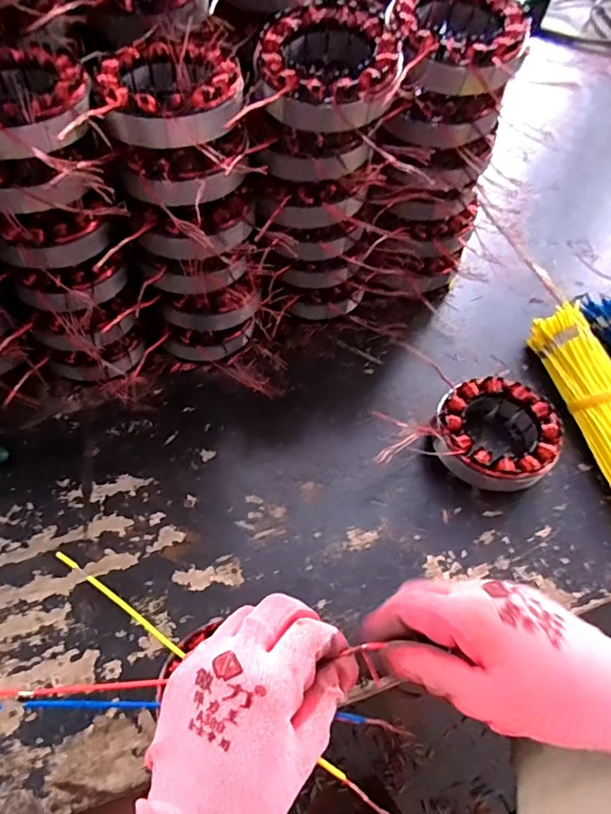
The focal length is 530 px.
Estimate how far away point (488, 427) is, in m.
0.384
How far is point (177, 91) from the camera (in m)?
0.301
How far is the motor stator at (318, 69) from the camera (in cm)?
32.6
